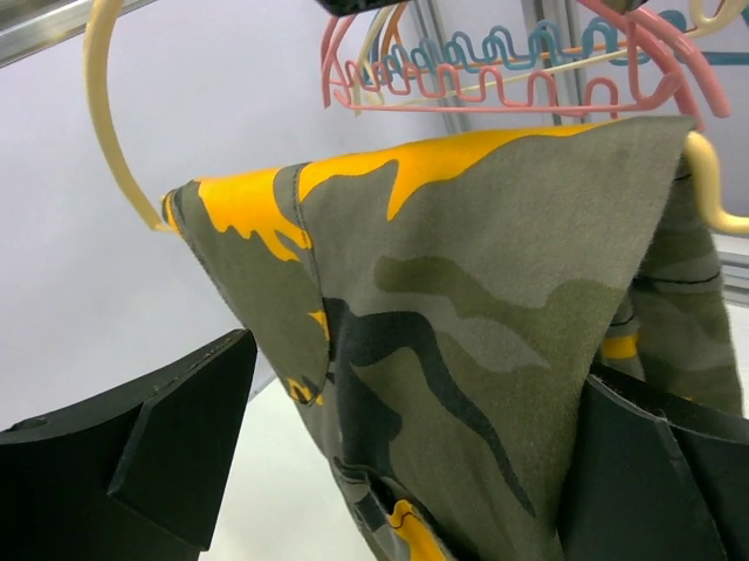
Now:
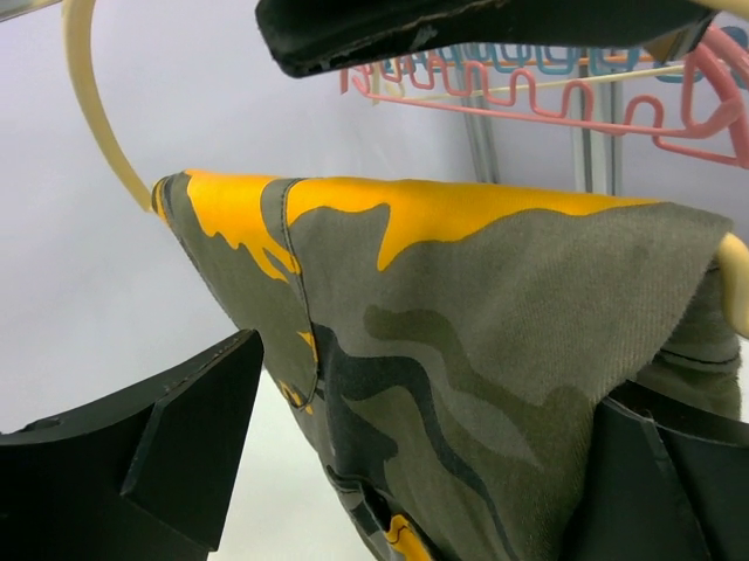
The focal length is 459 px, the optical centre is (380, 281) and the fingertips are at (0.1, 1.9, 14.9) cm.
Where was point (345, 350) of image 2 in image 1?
[356, 312]
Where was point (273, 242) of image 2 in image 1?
[285, 221]
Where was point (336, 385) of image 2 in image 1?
[345, 353]
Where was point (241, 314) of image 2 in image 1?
[251, 309]
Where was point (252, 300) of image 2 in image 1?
[263, 290]
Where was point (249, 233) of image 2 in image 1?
[262, 218]
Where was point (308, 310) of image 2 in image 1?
[319, 285]
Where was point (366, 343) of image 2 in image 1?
[375, 297]
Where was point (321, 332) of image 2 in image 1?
[332, 306]
